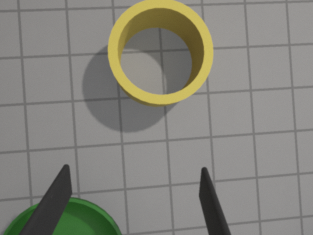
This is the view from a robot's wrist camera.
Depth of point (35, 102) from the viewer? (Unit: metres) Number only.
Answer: 0.254
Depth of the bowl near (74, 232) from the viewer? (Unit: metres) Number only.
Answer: 0.253
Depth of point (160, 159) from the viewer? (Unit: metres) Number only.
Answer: 0.265
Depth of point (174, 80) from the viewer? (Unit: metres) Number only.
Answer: 0.267
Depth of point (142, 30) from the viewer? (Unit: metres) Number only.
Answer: 0.263
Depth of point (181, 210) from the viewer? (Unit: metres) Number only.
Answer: 0.267
